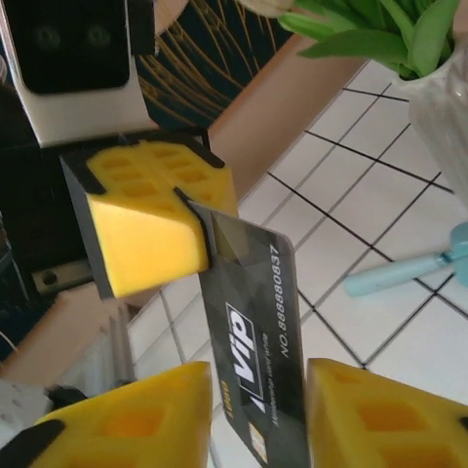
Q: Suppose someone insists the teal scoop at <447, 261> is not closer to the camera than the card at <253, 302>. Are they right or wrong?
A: right
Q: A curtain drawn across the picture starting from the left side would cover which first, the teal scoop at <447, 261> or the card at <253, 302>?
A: the card
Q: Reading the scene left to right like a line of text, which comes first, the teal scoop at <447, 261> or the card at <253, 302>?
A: the card
